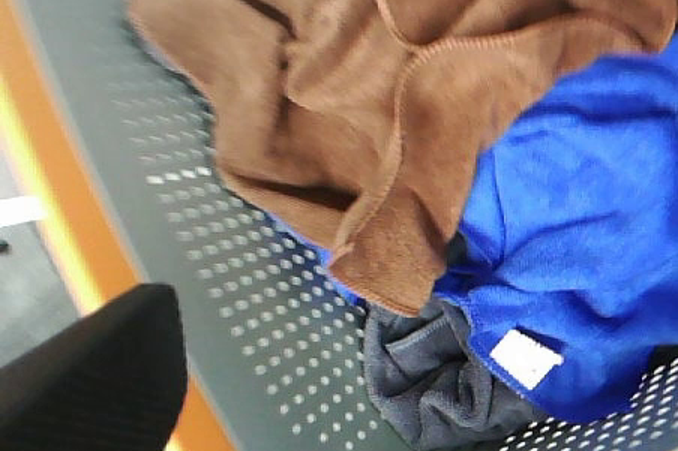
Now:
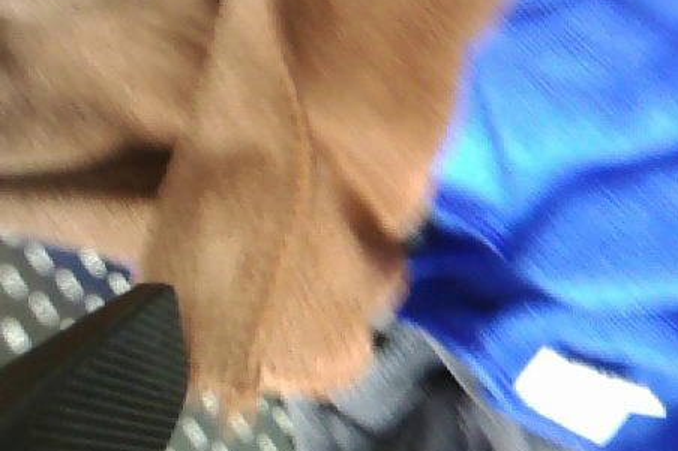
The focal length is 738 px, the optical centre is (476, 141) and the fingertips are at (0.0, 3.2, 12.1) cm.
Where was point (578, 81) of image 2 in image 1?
[540, 177]
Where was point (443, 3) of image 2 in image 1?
[473, 122]
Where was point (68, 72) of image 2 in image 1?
[309, 141]
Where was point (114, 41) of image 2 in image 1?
[334, 131]
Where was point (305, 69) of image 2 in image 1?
[412, 139]
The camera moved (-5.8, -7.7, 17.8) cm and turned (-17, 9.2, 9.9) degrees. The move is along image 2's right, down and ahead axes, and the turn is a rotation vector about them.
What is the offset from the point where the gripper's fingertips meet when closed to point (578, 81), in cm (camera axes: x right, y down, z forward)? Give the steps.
In image 1: (540, 177)
Lens distortion: small
Without the rotation = (540, 177) rotated by (17, -9.2, -9.9) degrees = (407, -47)
Disparity in x = 407 - 578 = -171 px
Pixels from centre = 407 - 476 = -69 px
Depth = (focal length × move right - pixels from centre × move ahead) / disparity = (738 × (-5.8) - (-69) × 17.8) / (-171) = (-4280.4 - (-1228.2)) / (-171) = -3052.2 / (-171) = 17.8 cm
Right of the camera = (x - centre x) × depth / focal length = (578 - 476) × 17.8 / 738 = 2.5 cm
Down from the camera = (y - centre y) × depth / focal length = (81 - 141) × 17.8 / 738 = -1.4 cm
From the fingertips = (right, down, depth) - fingertips = (2.5, -1.4, 17.8) - (0.0, 3.2, 12.1) = (2.5, -4.6, 5.7) cm
Would closing now pinch that exact spot? no
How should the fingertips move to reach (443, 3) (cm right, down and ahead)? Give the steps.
In image 1: (473, 122)
Lens distortion: small
Without the rotation = (473, 122) rotated by (17, -9.2, -9.9) degrees = (326, -95)
Disparity in x = 326 - 443 = -117 px
Pixels from centre = 326 - 476 = -150 px
Depth = (focal length × move right - pixels from centre × move ahead) / disparity = (738 × (-5.8) - (-150) × 17.8) / (-117) = (-4280.4 - (-2670)) / (-117) = -1610.4 / (-117) = 13.8 cm
Right of the camera = (x - centre x) × depth / focal length = (443 - 476) × 13.8 / 738 = -0.6 cm
Down from the camera = (y - centre y) × depth / focal length = (3 - 141) × 13.8 / 738 = -2.6 cm
From the fingertips = (right, down, depth) - fingertips = (-0.6, -2.6, 13.8) - (0.0, 3.2, 12.1) = (-0.6, -5.8, 1.7) cm
Would closing now pinch that exact spot? no
